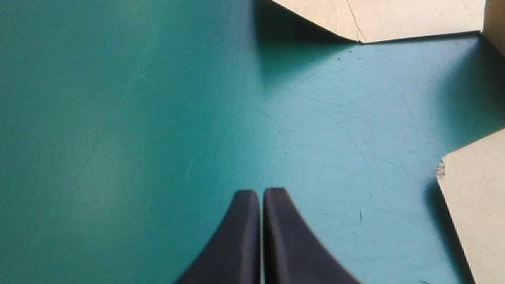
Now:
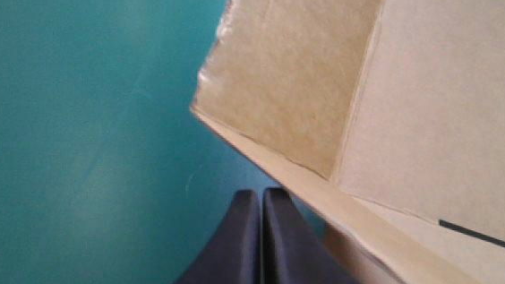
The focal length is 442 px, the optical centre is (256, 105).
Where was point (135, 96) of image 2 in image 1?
[135, 81]
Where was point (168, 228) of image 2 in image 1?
[168, 213]
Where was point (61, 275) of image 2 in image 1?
[61, 258]
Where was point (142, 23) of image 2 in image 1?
[142, 8]
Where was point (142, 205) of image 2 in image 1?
[142, 190]
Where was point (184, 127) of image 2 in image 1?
[184, 112]
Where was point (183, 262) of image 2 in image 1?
[183, 246]
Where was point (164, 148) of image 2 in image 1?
[164, 133]
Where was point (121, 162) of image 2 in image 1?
[121, 147]
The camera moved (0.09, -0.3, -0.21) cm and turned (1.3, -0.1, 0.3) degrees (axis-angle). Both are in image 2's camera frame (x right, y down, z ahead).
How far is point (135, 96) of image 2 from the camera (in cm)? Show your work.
Same point in image 1: (135, 81)
Lens distortion: small
Corrected for the turn = (135, 81) rotated by (-1.3, 0.1, -0.3) degrees = (136, 92)
Shift in y = 92 − 96 = -4 px, too small to triangulate
Estimated depth ≈ 33.8 cm
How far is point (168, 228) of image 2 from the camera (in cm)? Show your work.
Same point in image 1: (168, 213)
Lens distortion: small
Corrected for the turn = (168, 213) rotated by (-1.3, 0.1, -0.3) degrees = (169, 224)
Shift in y = 224 − 228 = -4 px, too small to triangulate
Estimated depth ≈ 26.6 cm
